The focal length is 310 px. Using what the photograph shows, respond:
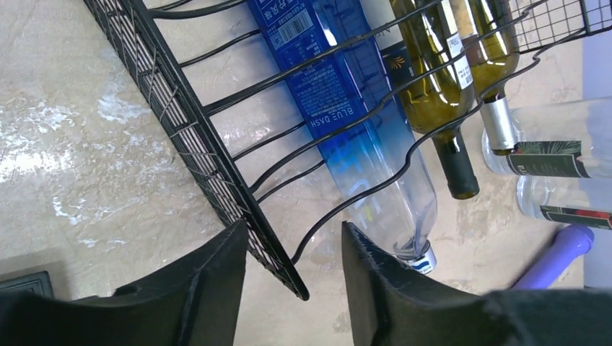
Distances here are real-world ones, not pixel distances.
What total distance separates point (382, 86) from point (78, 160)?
0.221 meters

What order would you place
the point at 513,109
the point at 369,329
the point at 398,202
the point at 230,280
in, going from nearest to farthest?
1. the point at 369,329
2. the point at 230,280
3. the point at 398,202
4. the point at 513,109

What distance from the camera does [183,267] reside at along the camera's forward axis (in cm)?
8.9

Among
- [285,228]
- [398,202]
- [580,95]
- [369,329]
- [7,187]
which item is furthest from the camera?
[580,95]

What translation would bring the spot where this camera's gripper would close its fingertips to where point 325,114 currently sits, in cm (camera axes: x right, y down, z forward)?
(1.9, -7.1, 9.2)

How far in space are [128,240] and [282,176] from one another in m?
0.131

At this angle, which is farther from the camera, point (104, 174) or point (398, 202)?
point (398, 202)

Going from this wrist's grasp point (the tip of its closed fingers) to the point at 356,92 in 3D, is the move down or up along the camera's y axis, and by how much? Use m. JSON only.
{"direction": "up", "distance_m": 0.083}

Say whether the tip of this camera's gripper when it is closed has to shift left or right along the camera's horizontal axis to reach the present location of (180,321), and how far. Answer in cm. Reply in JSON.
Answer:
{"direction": "left", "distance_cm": 2.0}

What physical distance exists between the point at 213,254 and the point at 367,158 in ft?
0.546

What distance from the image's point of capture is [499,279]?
0.474 metres

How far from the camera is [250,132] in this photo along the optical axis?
0.872ft

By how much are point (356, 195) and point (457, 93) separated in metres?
0.136

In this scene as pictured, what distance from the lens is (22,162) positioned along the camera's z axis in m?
0.193

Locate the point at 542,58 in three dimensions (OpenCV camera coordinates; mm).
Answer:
(380, -193, 503)

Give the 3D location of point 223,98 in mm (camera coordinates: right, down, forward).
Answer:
(-71, -63, 252)

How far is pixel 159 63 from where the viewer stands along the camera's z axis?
115 millimetres

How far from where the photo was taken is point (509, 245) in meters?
0.483

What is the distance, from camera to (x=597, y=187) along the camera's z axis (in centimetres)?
40.2

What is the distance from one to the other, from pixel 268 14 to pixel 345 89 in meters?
0.078

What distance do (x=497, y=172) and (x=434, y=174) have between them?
0.126 m

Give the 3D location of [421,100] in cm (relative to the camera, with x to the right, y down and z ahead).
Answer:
(10.2, -6.9, 28.6)

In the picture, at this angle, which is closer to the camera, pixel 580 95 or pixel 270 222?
pixel 270 222

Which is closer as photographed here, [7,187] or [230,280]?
[230,280]

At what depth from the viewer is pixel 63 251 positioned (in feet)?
0.674

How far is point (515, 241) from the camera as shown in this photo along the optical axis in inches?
19.33

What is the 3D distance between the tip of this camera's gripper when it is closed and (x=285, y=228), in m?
0.142
